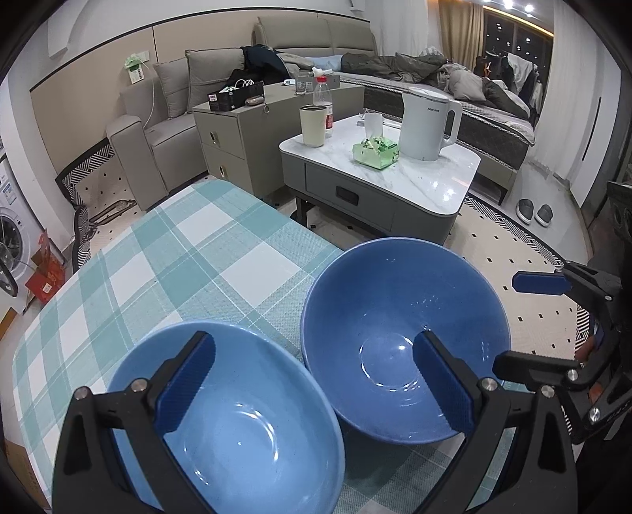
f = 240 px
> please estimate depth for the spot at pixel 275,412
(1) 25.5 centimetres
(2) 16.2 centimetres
2
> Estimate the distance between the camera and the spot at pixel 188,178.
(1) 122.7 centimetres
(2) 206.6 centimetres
1
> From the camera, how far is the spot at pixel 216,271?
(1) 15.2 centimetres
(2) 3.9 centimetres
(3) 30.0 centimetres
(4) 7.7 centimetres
3
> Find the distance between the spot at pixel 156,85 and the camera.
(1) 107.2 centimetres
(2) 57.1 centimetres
1
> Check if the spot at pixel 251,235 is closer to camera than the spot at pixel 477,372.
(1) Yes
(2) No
2
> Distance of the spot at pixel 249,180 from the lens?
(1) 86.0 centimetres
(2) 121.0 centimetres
1
